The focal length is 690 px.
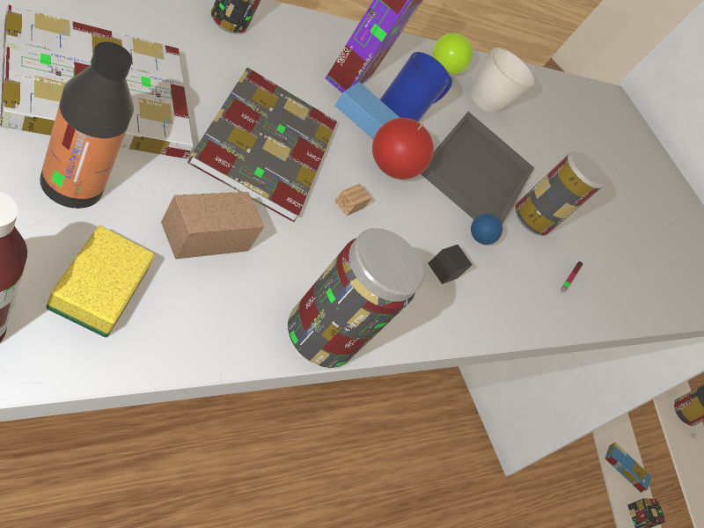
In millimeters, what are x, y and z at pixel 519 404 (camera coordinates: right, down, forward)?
(437, 366, 1792)

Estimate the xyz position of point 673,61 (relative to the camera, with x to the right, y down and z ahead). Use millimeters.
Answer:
(677, -427, 1447)

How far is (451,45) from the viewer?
1.119 metres

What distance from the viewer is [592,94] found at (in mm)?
1437

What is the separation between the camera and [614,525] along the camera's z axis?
192.5cm

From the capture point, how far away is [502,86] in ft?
3.673

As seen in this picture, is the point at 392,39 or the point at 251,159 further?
the point at 392,39

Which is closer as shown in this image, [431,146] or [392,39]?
[431,146]

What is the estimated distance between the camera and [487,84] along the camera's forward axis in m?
1.134

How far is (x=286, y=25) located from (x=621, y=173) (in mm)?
688

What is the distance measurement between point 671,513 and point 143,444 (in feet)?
5.208

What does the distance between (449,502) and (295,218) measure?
1146mm

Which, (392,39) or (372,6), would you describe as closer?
(372,6)

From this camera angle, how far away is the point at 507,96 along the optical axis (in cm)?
113.5

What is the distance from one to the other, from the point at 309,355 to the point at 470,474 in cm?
123.7

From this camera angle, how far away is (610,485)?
1.998 meters

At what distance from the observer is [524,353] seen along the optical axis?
0.878m
